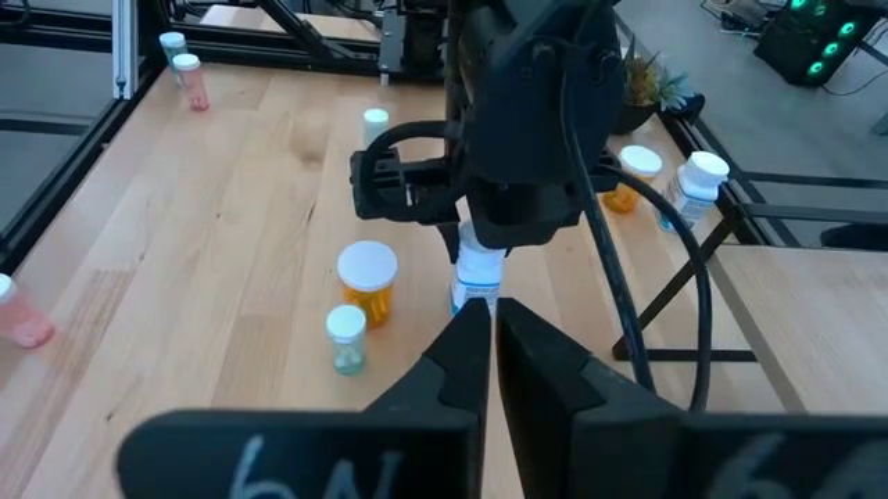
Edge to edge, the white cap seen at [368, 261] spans 4.5cm.
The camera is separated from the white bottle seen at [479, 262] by 33.9cm.
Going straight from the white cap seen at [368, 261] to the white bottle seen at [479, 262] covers 8.5cm.
